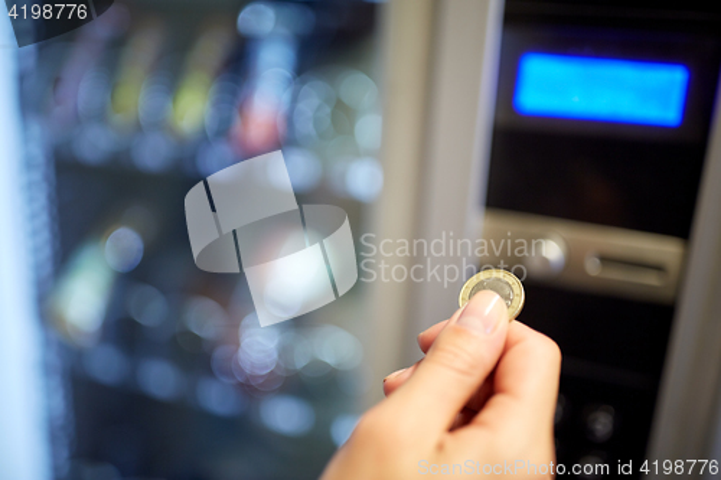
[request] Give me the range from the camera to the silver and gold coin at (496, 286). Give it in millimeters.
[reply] Approx. 281 millimeters.
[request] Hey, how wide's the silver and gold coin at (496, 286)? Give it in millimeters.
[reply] Approx. 26 millimeters.
